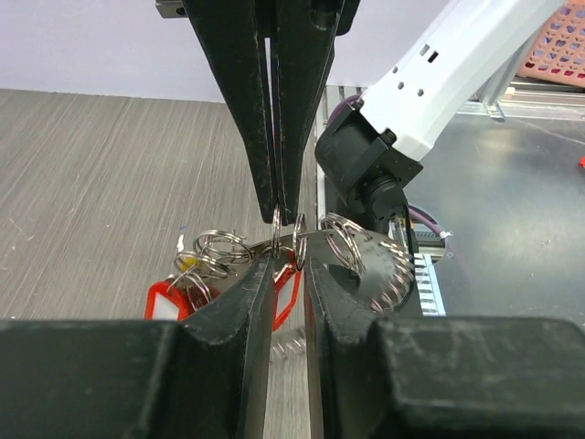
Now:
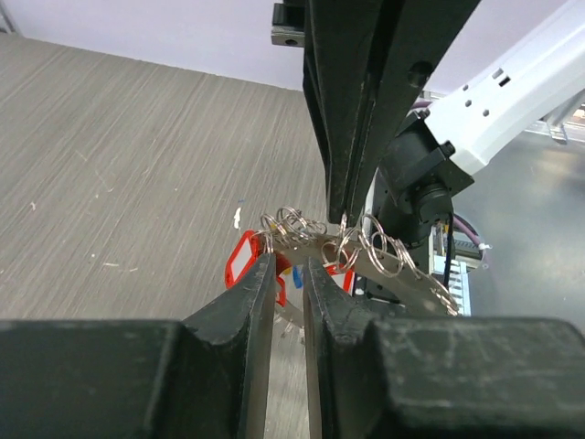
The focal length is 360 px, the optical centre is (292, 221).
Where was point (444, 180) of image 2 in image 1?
[392, 171]
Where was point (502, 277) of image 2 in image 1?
[468, 263]
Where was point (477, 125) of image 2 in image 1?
[414, 107]
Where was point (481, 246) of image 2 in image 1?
[442, 234]
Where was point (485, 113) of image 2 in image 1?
[420, 93]
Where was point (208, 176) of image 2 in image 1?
[144, 206]
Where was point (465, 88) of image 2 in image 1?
[395, 70]
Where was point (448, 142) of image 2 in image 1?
[387, 129]
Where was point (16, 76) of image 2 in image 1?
out of view
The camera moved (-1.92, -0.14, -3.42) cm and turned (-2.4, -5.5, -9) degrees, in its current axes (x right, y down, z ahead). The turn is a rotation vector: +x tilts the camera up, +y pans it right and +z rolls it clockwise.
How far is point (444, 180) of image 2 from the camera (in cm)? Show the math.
In image 1: (392, 171)
Lens distortion: small
Corrected for the turn = (392, 171) rotated by (2.4, 5.5, 9) degrees = (439, 173)
Disparity in y = 173 - 180 = -7 px, too small to triangulate
Depth by eye ≈ 32.6 cm
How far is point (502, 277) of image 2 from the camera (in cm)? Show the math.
In image 1: (468, 263)
Lens distortion: small
Corrected for the turn = (468, 263) rotated by (2.4, 5.5, 9) degrees = (504, 281)
Disparity in y = 281 - 277 = 4 px, too small to triangulate
Depth by eye ≈ 41.7 cm
